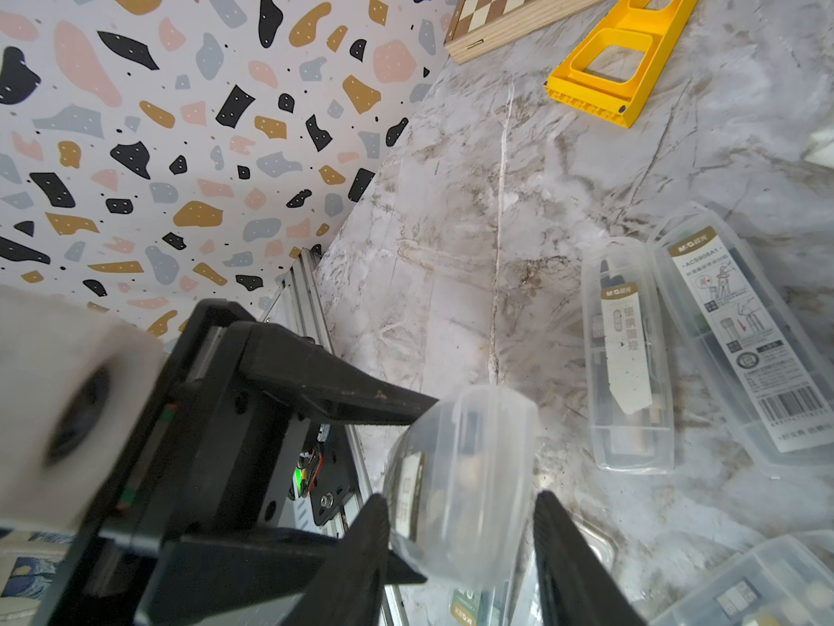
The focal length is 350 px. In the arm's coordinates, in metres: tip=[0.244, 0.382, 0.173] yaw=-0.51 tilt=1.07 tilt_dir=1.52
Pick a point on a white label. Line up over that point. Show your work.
White label: pixel (789, 402)
Going straight down, the gripper lands at: (633, 501)
Error right in the image ≈ 0.080 m
Error up in the image ≈ 0.039 m
Image right, in the arm's axes = (cos(yaw), sin(yaw)) = (cos(-0.51), sin(-0.51)) = (0.873, -0.488)
Image up, in the arm's axes = (-sin(yaw), cos(yaw)) = (0.488, 0.873)
Move = error right * image right + error up * image up = 0.080 * (0.873, -0.488) + 0.039 * (0.488, 0.873) = (0.089, -0.005) m
New position = tip + move = (0.244, 0.382) + (0.089, -0.005) = (0.333, 0.377) m
Distance to move = sqrt(0.089^2 + (-0.005)^2) = 0.089 m
Lined up before moving (within 0.02 m)? 0.089 >= 0.02, so no
